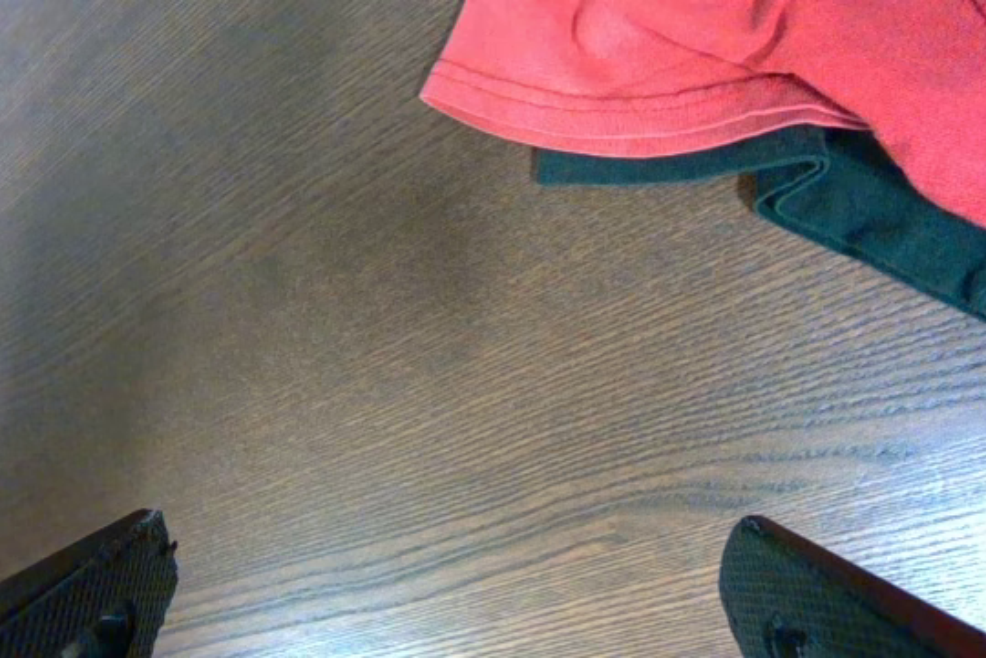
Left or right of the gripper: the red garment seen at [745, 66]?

right

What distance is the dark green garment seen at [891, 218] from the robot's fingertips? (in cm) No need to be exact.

18 centimetres

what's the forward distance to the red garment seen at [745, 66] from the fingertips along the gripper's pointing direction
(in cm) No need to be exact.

14 centimetres

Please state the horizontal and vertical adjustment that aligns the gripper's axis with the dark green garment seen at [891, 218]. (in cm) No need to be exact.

right 14 centimetres, then up 3 centimetres

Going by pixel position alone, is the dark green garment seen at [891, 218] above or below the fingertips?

above

